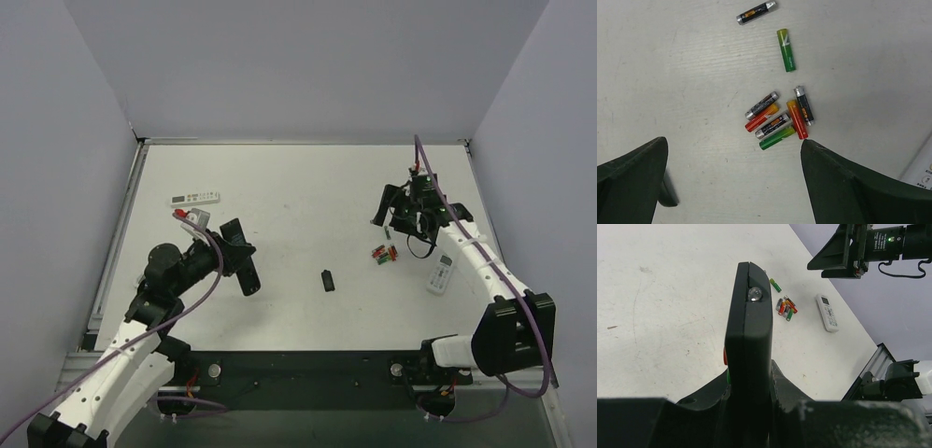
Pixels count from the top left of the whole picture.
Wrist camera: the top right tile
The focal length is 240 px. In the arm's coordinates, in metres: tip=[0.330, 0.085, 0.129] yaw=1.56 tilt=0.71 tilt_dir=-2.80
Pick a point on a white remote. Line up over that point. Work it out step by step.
White remote: pixel (924, 164)
Going straight down, the gripper lands at: (766, 107)
Offset right in the picture ≈ 0.151 m
Offset up in the picture ≈ -0.042 m
Picture right, in the arm's axes = (cos(yaw), sin(yaw)) = (cos(1.56), sin(1.56)) = (0.011, 1.000)
Picture up, in the arm's axes = (-sin(yaw), cos(yaw)) = (-1.000, 0.011)
Move = offset right · picture right + offset up · picture up = 0.151 · (0.011, 1.000) + (-0.042) · (-1.000, 0.011) = (0.044, 0.151) m
Goal = tip + move = (0.330, 0.085) + (0.044, 0.151) = (0.374, 0.236) m
Distance to move = √(0.044² + 0.151²) = 0.157 m
Lined up already (within 0.02 m)? 0.157 ≥ 0.02, so no
